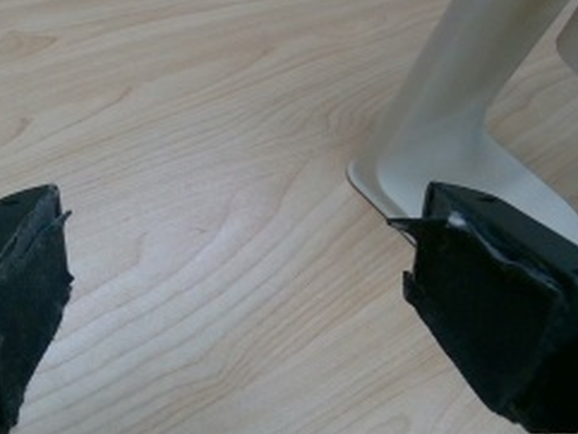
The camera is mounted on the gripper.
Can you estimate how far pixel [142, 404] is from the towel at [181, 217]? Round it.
I can't find the towel in this picture.

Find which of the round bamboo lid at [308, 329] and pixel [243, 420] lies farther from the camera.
I don't see a round bamboo lid.

